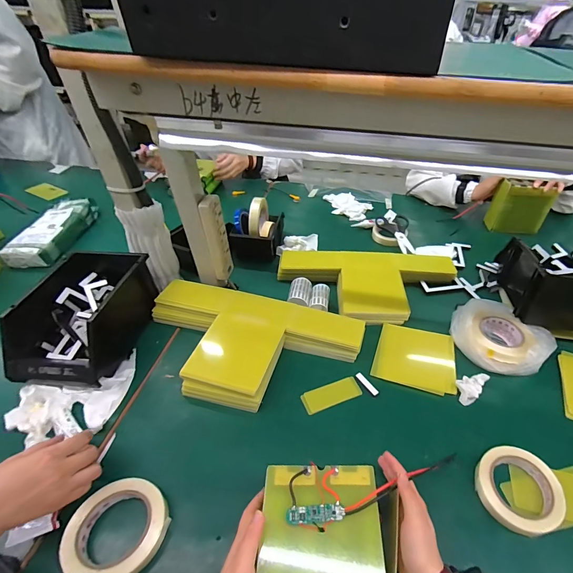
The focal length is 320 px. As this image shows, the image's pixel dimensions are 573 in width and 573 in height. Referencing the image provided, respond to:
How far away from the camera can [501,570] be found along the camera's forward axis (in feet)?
1.106

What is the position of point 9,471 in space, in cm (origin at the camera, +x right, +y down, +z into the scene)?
(-30.0, 20.6, 37.5)

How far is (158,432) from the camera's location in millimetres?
513

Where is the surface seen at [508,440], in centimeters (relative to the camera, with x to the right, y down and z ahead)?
(36.1, 25.0, 45.9)

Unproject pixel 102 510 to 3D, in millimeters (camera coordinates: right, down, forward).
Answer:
(-235, 292, 422)

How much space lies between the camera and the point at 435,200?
1021 mm

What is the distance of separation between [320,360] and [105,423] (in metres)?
0.361

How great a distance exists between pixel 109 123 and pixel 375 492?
0.651 m

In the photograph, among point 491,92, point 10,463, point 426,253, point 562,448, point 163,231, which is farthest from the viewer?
point 426,253

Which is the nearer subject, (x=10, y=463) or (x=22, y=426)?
(x=10, y=463)

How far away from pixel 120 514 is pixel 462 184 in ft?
3.655

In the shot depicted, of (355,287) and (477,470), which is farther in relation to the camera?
(355,287)

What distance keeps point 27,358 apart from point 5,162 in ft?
4.029

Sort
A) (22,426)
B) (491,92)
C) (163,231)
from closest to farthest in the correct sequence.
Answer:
(491,92)
(22,426)
(163,231)

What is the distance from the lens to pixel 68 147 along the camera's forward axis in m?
1.525

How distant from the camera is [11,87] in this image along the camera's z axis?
1.331 meters

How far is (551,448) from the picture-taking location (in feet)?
1.441

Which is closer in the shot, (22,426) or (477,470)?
(477,470)

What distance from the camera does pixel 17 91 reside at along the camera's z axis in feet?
4.426

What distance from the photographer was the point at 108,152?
1.947 ft

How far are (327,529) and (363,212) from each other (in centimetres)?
86.9

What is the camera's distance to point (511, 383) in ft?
1.739

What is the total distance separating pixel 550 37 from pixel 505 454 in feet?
3.330
